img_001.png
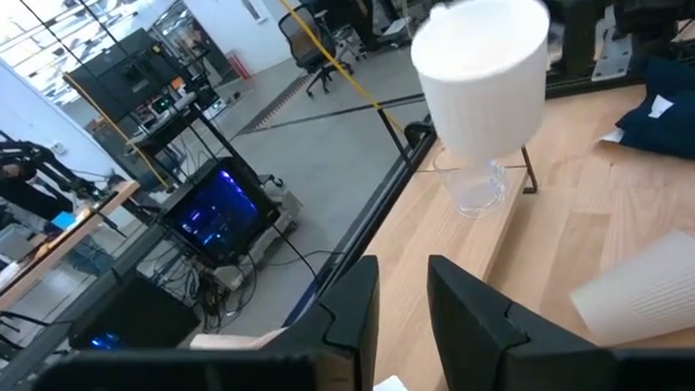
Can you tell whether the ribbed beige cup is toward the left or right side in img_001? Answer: right
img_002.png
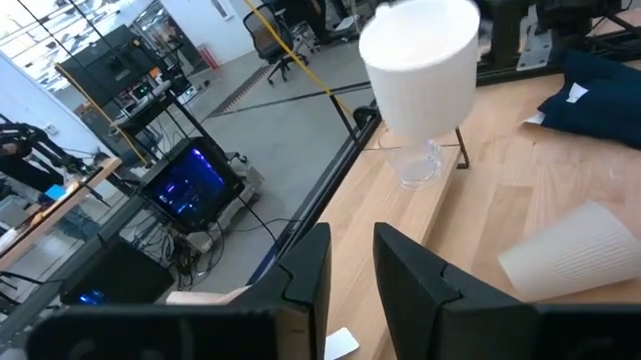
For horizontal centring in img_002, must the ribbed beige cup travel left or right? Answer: left
